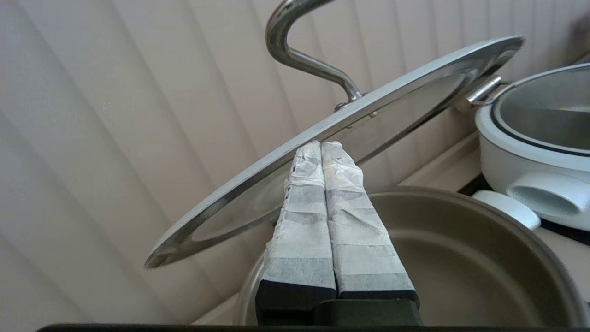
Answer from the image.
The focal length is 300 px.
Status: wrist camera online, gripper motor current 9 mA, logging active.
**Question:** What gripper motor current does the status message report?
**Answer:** The status message reports a gripper motor current of 9 mA.

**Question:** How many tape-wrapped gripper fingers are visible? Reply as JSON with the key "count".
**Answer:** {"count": 2}

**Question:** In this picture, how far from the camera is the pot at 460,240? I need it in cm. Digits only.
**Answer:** 36.0

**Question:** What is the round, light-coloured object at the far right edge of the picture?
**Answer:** A white pot with a lid

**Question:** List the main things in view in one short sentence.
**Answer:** In view are a tilted glass lid with a metal handle, a large open pan, a white pot and a gripper with taped fingers.

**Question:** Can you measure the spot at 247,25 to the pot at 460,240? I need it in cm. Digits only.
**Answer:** 35.7

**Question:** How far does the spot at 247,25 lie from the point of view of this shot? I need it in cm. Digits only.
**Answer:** 34.0

